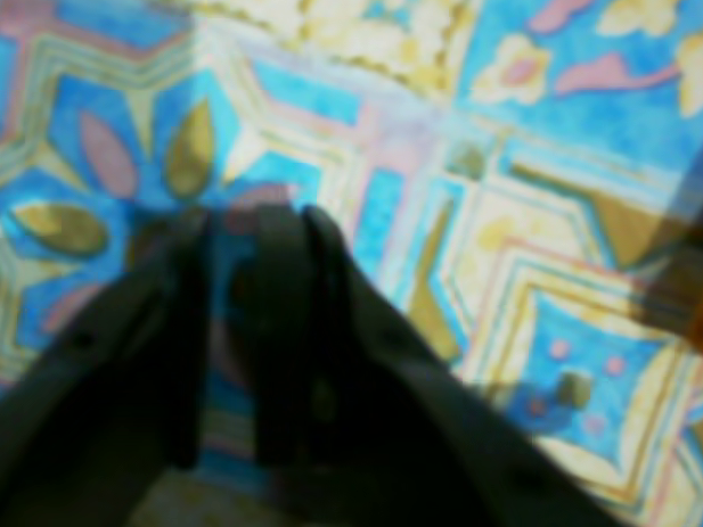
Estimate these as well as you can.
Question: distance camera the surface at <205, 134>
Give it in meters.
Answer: Close to 0.118 m.

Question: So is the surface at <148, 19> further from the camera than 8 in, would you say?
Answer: No

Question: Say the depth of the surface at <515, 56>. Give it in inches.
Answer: Maybe 5.0 in.

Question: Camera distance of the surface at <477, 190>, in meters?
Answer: It's 0.130 m away.

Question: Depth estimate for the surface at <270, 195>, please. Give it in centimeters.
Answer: Close to 12.2 cm.

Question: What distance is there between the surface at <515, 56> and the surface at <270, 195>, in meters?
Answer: Close to 0.054 m.

